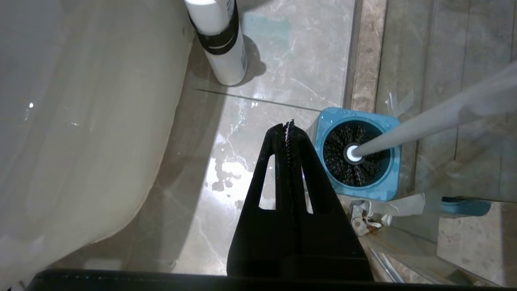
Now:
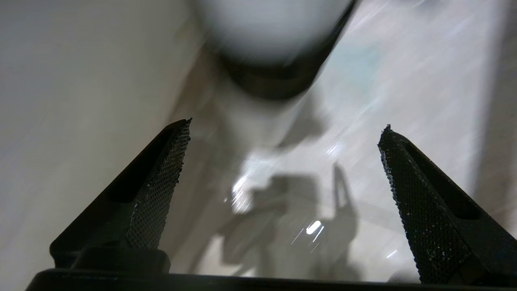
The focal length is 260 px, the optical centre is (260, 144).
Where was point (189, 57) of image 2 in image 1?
[190, 42]
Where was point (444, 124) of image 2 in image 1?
[330, 53]
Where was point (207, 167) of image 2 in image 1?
[209, 96]
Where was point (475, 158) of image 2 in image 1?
[347, 68]
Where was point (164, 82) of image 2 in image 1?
[181, 56]
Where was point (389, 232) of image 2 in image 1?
[305, 112]
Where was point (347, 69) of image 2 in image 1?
[274, 33]
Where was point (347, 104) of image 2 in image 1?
[277, 52]
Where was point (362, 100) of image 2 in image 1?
[285, 49]
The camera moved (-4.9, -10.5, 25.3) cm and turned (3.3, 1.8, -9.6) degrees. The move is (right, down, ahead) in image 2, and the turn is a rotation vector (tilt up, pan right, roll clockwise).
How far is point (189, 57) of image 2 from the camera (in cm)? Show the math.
Same point in image 1: (190, 42)
Lens distortion: small
Without the rotation = (190, 42) rotated by (-3.3, -1.8, 9.6) degrees = (199, 47)
Disparity in x = 199 - 189 = 10 px
Pixels from centre = 199 - 260 = -61 px
Depth = (focal length * move right - pixels from centre * move ahead) / disparity = (260 * (-4.9) - (-61) * 25.3) / 10 = (-1274 - (-1543.3)) / 10 = 269.3 / 10 = 26.9 cm
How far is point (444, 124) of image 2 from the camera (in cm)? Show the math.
Same point in image 1: (330, 53)
Lens distortion: small
Without the rotation = (330, 53) rotated by (-3.3, -1.8, 9.6) degrees = (333, 82)
Disparity in x = 333 - 444 = -111 px
Pixels from centre = 333 - 260 = 73 px
Depth = (focal length * move right - pixels from centre * move ahead) / disparity = (260 * (-4.9) - 73 * 25.3) / (-111) = (-1274 - 1846.9) / (-111) = -3120.9 / (-111) = 28.1 cm
